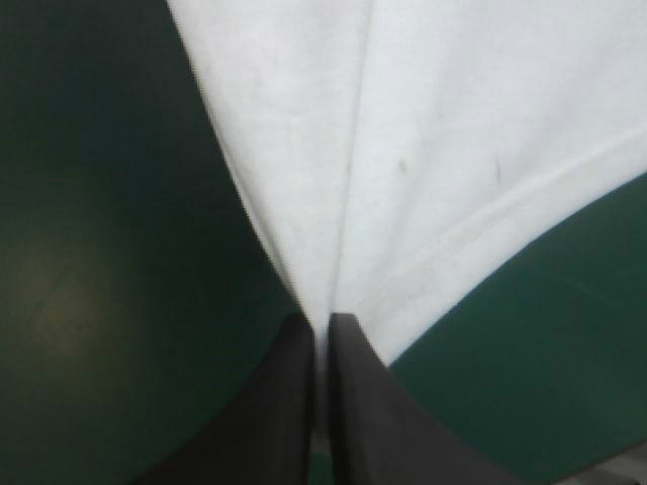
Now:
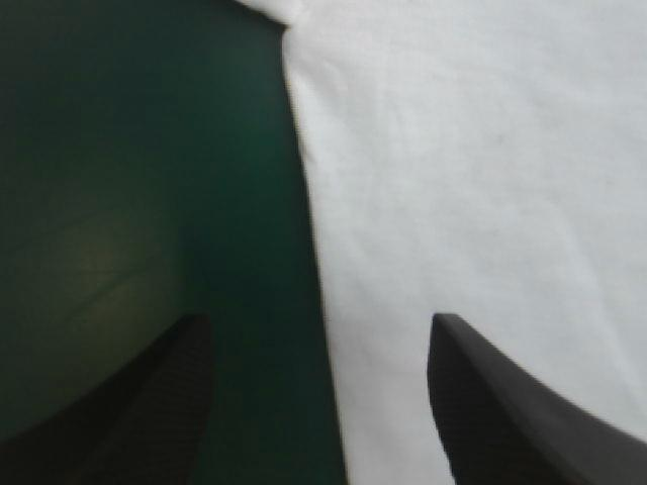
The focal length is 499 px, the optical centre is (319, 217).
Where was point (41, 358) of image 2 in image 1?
out of view
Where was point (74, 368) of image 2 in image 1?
out of view
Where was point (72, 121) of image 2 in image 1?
out of view
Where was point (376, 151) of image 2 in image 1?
out of view
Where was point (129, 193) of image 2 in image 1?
out of view
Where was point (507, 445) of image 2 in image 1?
on the gripper
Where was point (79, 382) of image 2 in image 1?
out of view
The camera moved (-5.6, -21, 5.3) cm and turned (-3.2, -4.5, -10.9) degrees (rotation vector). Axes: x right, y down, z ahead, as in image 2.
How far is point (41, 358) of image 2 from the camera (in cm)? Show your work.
Match in image 1: out of view, so can't triangulate
Depth ≈ 15.3 cm
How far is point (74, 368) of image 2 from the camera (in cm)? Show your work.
Match in image 1: out of view, so can't triangulate
Depth ≈ 15.4 cm
